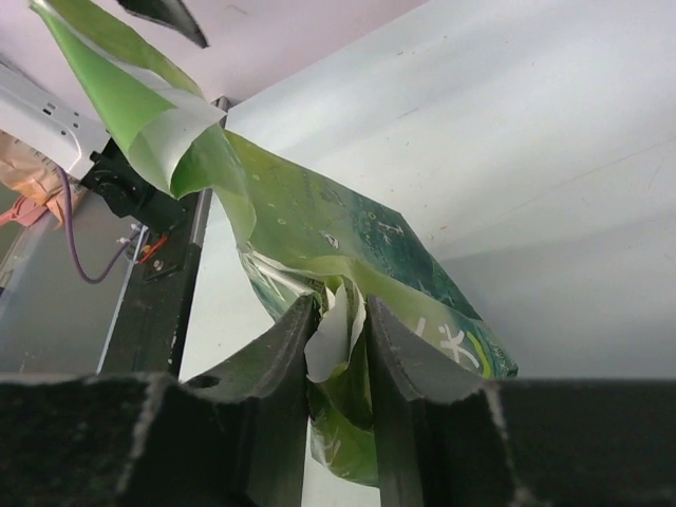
what is distance of the point at (554,224) to the camera
[inches]
=> 13.5
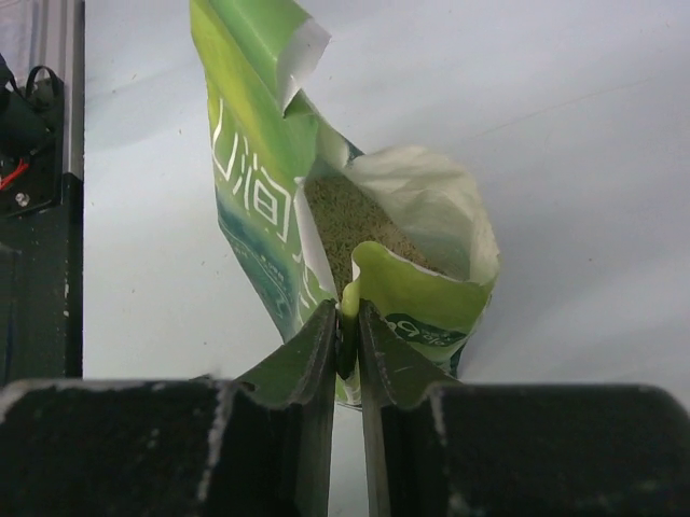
what is distance of the point at (525,332) to the camera
[inches]
=> 13.4
